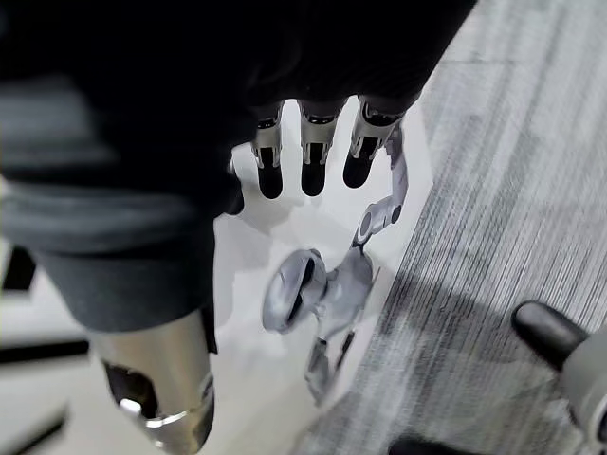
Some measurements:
Point (425, 196) and point (50, 400) differ in depth, and the closer of them is point (50, 400).
Looking at point (466, 50) and point (335, 243), the one further back is point (466, 50).
The real-world distance between point (425, 196) and point (524, 157) is approximately 171 millimetres.
Looking through the camera, point (350, 429) is about 578 millimetres away.
Looking through the camera, point (338, 106) is about 105 millimetres away.
From the viewpoint of this photo, point (524, 157) is 507 millimetres away.
The direct distance between point (50, 400) and point (350, 429) works out to 609 millimetres.
